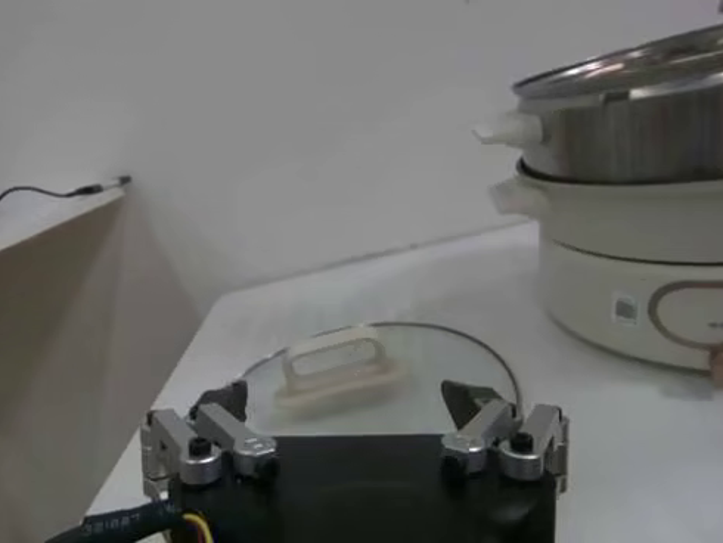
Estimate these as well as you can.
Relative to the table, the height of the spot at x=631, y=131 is 18 centimeters.
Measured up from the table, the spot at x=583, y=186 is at 15 centimeters.
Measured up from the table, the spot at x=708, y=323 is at 5 centimeters.
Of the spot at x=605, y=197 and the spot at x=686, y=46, the spot at x=605, y=197 is lower.
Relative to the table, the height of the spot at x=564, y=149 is 17 centimeters.
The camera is 25 centimeters above the table.
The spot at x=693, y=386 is 0 centimeters above the table.
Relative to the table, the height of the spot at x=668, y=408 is 0 centimeters.
